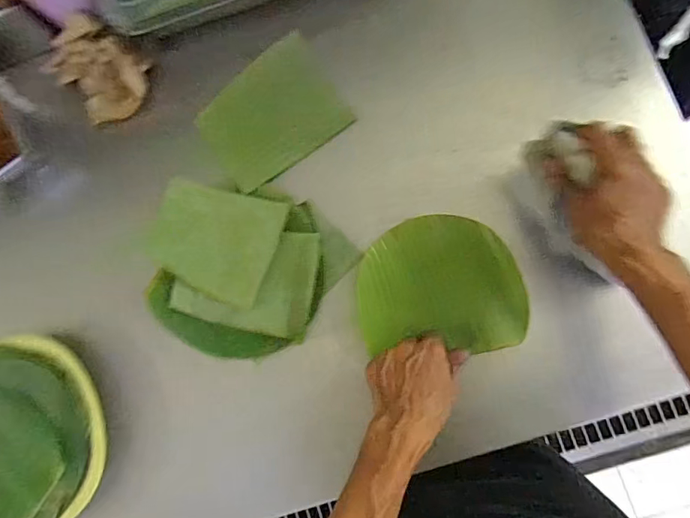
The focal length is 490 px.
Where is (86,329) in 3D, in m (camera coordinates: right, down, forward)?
(-0.334, 0.091, 0.628)

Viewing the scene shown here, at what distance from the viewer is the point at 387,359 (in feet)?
1.609

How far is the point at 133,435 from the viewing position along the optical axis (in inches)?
25.67

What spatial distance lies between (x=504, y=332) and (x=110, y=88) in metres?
0.565

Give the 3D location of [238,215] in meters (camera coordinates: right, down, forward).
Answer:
(-0.128, -0.052, 0.586)

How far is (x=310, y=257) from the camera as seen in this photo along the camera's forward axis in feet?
1.838

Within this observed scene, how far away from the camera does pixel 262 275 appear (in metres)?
0.576

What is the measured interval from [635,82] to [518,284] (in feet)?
0.903

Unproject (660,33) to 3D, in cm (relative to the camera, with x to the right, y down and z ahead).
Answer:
(69.6, -49.7, 107.2)

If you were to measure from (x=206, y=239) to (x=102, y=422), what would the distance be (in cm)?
25.2

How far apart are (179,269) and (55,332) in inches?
7.63

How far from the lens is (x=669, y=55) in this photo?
1078mm

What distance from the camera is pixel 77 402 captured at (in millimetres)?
574

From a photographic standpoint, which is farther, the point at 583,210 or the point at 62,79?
the point at 62,79

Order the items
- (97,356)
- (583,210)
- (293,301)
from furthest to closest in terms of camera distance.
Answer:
(97,356), (293,301), (583,210)

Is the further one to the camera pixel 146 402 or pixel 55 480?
pixel 146 402

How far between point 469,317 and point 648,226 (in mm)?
201

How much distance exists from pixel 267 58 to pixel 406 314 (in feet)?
1.193

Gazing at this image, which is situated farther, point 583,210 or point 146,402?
point 146,402

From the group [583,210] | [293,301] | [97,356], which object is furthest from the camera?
[97,356]

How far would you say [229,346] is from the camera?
59.1 centimetres

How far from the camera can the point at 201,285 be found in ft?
1.910

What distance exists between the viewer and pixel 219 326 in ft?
1.906
